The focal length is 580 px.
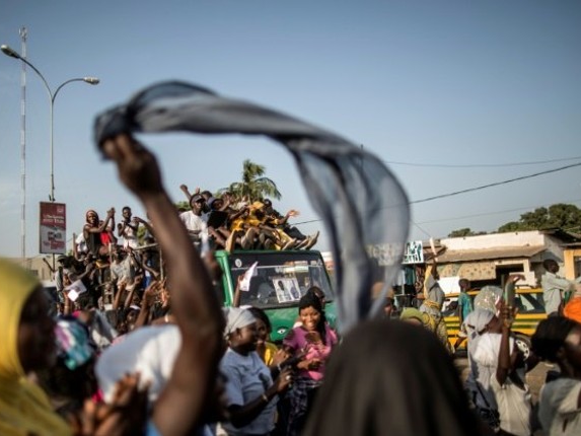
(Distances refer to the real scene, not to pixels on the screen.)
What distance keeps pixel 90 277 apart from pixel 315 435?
1057cm

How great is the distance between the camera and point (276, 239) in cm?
1066

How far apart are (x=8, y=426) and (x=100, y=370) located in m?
0.31

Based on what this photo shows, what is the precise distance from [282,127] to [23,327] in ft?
3.15

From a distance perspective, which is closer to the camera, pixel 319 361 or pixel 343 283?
pixel 343 283

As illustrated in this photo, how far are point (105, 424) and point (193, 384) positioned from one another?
0.80 feet

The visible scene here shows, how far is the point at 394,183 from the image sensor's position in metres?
1.87

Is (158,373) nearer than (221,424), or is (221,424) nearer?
(158,373)

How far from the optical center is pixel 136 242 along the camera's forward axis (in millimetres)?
12144

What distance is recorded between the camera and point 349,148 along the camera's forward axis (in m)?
1.76

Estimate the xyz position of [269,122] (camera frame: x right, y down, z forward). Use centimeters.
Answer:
(-6, -27, 166)

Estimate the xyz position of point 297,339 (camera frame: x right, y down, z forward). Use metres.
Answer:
(0.06, 1.07, 5.12)

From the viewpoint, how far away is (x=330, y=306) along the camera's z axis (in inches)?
362

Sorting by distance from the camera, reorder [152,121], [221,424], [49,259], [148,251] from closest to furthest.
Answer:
[152,121]
[221,424]
[148,251]
[49,259]

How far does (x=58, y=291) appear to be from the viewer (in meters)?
12.8

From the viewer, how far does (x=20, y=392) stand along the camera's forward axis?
181 cm

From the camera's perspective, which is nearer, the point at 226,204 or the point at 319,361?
the point at 319,361

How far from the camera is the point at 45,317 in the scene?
5.78 feet

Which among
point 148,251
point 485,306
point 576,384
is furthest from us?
point 148,251

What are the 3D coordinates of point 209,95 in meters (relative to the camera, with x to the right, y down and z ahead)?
(-0.23, -0.35, 1.66)

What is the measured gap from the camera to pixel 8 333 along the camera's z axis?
63.8 inches

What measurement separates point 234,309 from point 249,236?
5.67 meters

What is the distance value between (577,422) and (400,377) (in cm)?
243
